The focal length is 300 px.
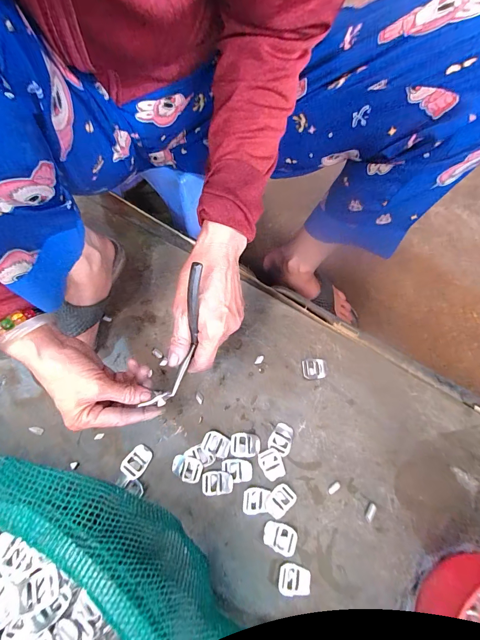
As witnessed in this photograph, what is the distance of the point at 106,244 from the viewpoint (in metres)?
0.44

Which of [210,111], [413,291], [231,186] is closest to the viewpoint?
[231,186]

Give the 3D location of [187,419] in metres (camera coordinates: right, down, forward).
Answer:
(-0.072, 0.137, 0.413)

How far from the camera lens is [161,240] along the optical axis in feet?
1.66

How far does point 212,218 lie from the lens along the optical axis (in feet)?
0.87

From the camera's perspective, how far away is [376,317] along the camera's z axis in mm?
622

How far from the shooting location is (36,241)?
27.0cm

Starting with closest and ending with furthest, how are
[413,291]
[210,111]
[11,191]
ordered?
[11,191] → [210,111] → [413,291]

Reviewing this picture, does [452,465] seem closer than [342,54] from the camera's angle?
No

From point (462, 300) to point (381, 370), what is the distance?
352 mm

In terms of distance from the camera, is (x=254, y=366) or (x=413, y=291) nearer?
(x=254, y=366)

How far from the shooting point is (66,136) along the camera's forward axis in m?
0.26

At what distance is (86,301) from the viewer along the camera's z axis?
40.1 cm

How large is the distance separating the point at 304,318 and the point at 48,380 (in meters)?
0.34

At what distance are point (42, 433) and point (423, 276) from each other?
752 millimetres

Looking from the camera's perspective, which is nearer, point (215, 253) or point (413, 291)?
point (215, 253)

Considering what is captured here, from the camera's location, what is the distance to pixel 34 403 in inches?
16.46

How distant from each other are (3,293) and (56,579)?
285 mm

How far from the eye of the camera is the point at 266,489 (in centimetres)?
38.4

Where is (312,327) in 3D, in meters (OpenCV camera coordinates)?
(0.111, 0.011, 0.457)

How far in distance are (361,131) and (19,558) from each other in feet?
1.82

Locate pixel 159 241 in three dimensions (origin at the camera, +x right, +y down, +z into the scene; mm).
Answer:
(-137, -132, 505)

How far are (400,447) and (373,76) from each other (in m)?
0.43
